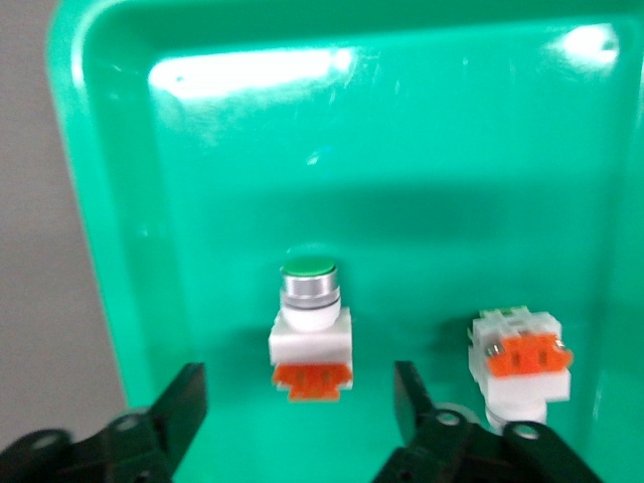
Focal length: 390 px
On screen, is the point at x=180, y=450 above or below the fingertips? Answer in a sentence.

In the frame, the point at x=180, y=450 is below the fingertips.

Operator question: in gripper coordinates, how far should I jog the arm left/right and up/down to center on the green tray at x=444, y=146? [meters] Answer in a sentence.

To center the green tray at x=444, y=146 on the tool axis, the gripper moves 0.064m right and 0.105m up.

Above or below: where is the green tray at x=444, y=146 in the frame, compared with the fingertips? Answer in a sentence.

The green tray at x=444, y=146 appears above the fingertips in the frame.

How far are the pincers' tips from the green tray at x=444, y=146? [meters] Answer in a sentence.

The gap between the jaw tips and the green tray at x=444, y=146 is about 0.125m.

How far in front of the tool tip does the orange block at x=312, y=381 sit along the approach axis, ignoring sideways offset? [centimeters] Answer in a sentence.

Looking down the gripper's axis, the fingertips are behind the orange block at x=312, y=381 by 0.9cm.

